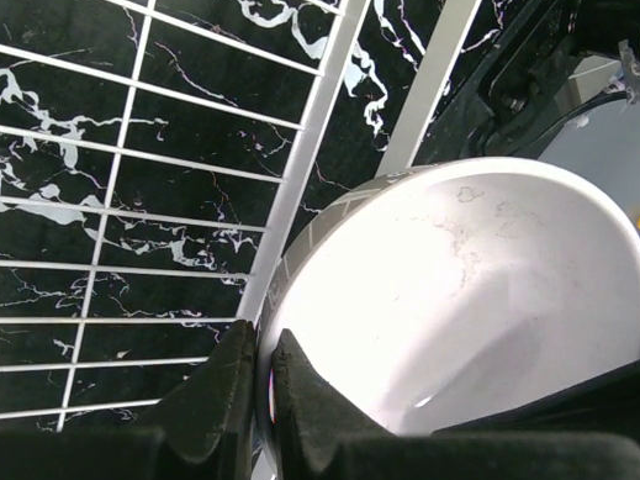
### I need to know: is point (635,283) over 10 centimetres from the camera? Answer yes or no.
yes

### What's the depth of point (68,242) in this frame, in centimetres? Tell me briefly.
Relative to the camera, point (68,242) sits at a depth of 25.6 centimetres.

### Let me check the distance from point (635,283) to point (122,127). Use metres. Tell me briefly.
The distance separating point (635,283) and point (122,127) is roughly 0.213 metres.

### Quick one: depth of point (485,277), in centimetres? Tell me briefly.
The camera sees point (485,277) at a depth of 17.8 centimetres.

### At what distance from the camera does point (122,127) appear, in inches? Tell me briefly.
In camera coordinates, point (122,127) has a depth of 9.7 inches.

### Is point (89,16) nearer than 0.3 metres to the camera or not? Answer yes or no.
yes

